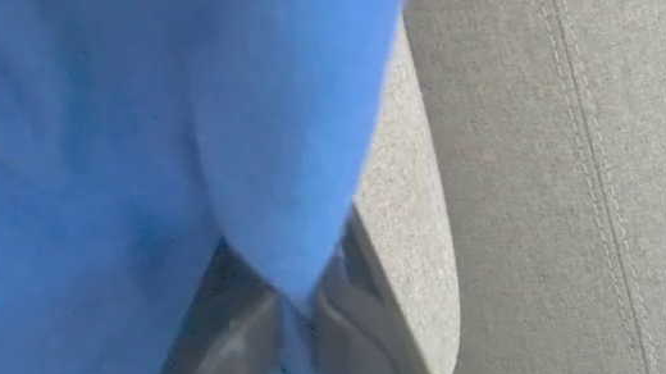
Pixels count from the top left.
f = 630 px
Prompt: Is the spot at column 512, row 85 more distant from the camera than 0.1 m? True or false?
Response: true

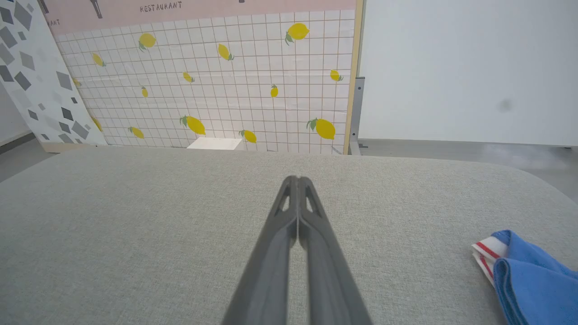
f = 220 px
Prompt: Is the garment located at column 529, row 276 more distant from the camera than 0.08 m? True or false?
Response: true

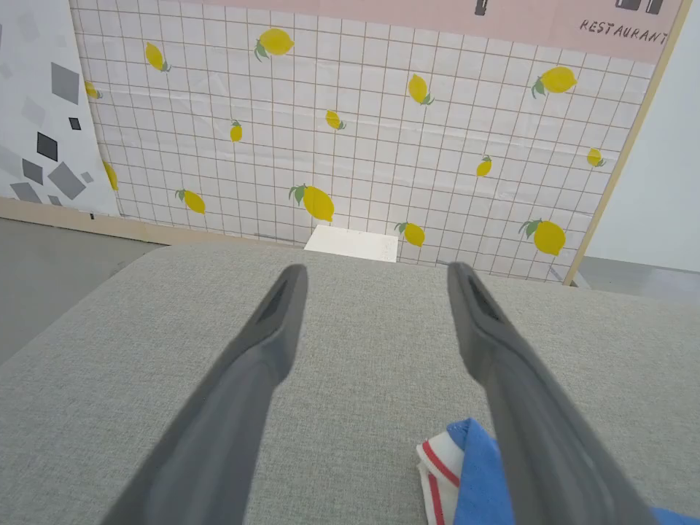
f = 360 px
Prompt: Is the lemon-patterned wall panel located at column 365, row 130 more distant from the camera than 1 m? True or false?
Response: false

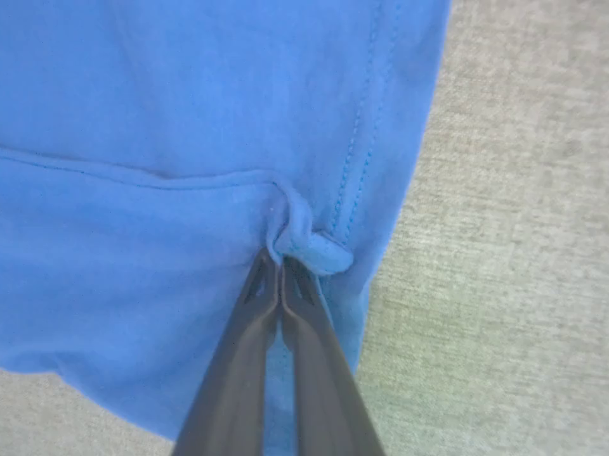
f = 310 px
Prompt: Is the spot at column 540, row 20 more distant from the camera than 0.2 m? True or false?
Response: false

